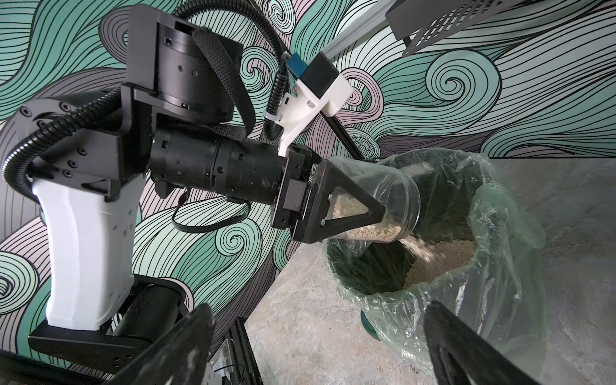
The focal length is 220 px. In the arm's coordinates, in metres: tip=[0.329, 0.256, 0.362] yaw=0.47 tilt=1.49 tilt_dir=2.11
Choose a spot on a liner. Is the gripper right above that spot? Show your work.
Liner: pixel (500, 233)
Going straight down, the gripper lands: below the image
Error right in the image ≈ 0.103 m
Error up in the image ≈ 0.079 m
Image right, in the arm's axes = (cos(yaw), sin(yaw)) = (cos(0.47), sin(0.47)) = (0.892, 0.453)
Image up, in the arm's axes = (-sin(yaw), cos(yaw)) = (-0.453, 0.892)
Move = error right × image right + error up × image up = 0.103 × (0.892, 0.453) + 0.079 × (-0.453, 0.892) = (0.056, 0.117) m
New position = tip + move = (0.329, 0.256) + (0.056, 0.117) = (0.385, 0.373) m
Length of the move = √(0.056² + 0.117²) = 0.130 m
Lined up (within 0.02 m)? 0.130 ≥ 0.02, so no
